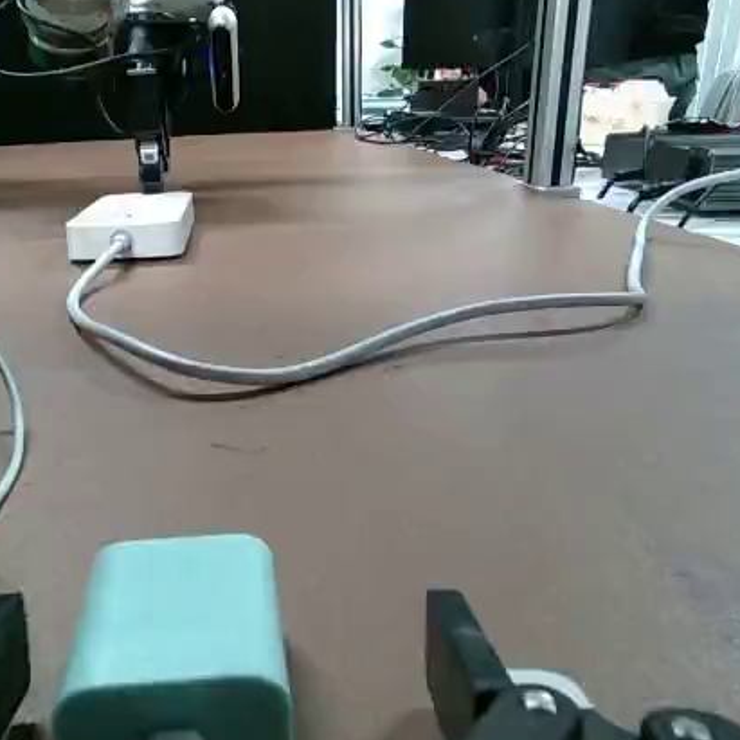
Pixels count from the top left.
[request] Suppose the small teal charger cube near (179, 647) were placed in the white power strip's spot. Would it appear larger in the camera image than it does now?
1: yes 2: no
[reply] 2
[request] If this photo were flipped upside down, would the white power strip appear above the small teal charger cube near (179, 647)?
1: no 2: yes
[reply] 1
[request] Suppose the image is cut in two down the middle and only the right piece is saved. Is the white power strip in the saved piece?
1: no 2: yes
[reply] 1
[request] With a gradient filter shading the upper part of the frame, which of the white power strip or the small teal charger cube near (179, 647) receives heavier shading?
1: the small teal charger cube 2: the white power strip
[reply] 2
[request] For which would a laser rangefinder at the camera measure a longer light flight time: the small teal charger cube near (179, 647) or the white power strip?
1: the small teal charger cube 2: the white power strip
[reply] 2
